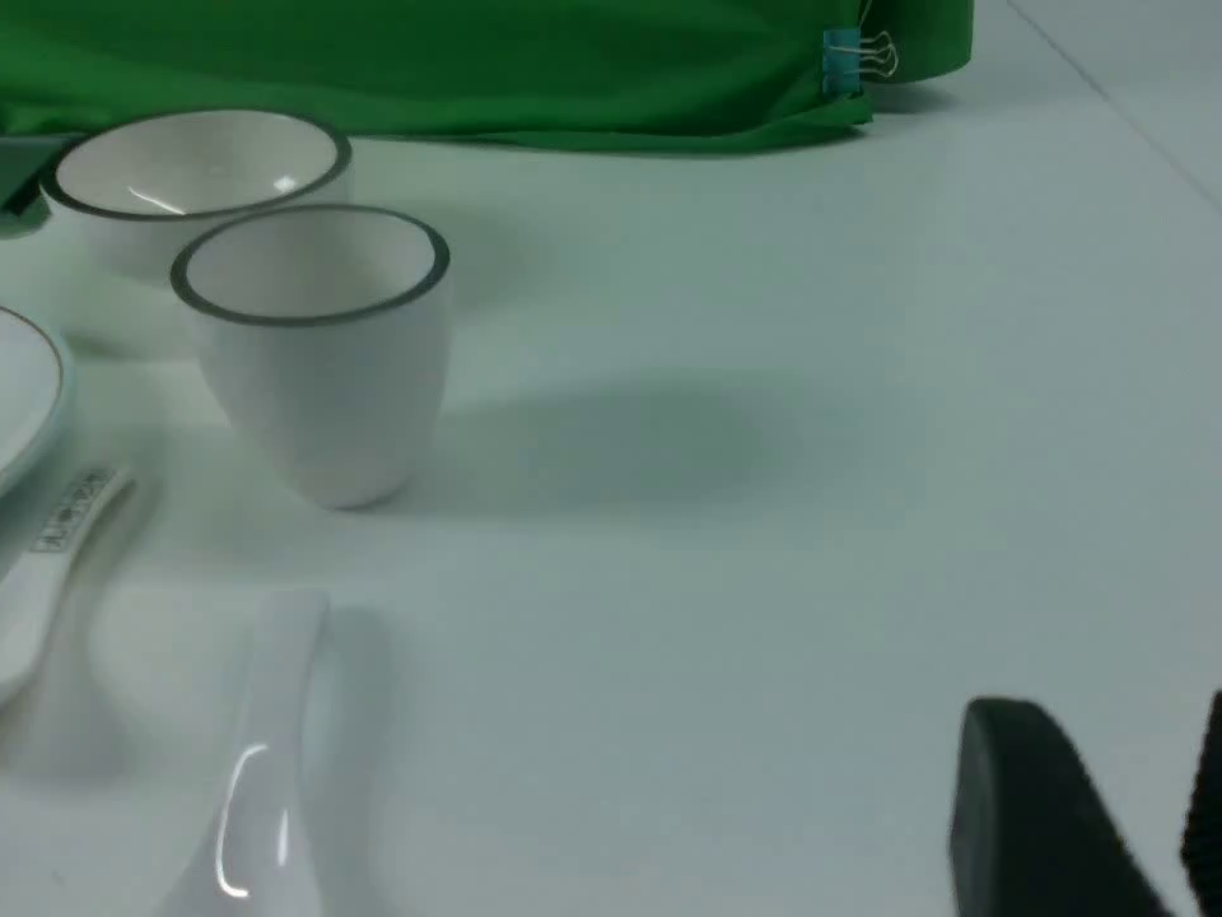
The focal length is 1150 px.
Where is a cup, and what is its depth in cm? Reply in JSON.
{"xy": [309, 284], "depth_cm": 37.4}
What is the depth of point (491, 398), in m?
0.430
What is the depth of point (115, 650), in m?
0.320
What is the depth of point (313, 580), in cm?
34.6
